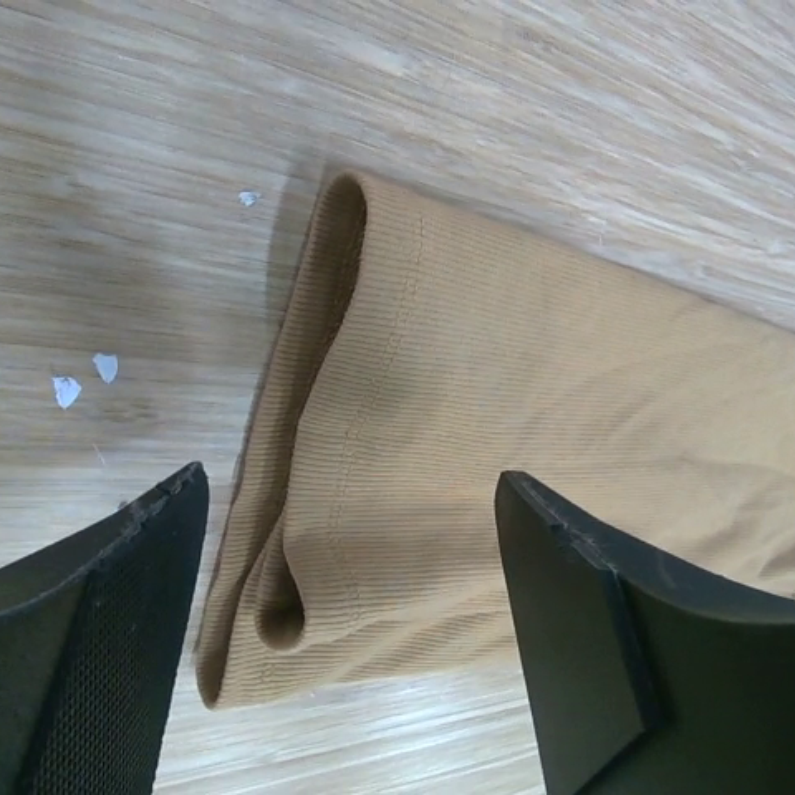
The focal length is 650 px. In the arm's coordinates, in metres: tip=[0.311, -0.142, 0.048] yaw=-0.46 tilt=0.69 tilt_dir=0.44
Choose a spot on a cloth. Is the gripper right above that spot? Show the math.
Cloth: at (459, 348)
Going straight down, the gripper lands at: (309, 438)
Offset right in the image ≈ 0.046 m
Offset up in the image ≈ 0.020 m
Image right, in the arm's axes = (cos(yaw), sin(yaw)) = (cos(-0.46), sin(-0.46)) = (0.896, -0.444)
Image up, in the arm's axes = (-sin(yaw), cos(yaw)) = (0.444, 0.896)
Move = offset right * image right + offset up * image up = 0.046 * (0.896, -0.444) + 0.020 * (0.444, 0.896) = (0.050, -0.003) m
Goal = tip + move = (0.311, -0.142) + (0.050, -0.003) = (0.361, -0.145) m
Distance to move = sqrt(0.050^2 + (-0.003)^2) = 0.050 m
Lined up (within 0.02 m)? 0.050 >= 0.02, so no
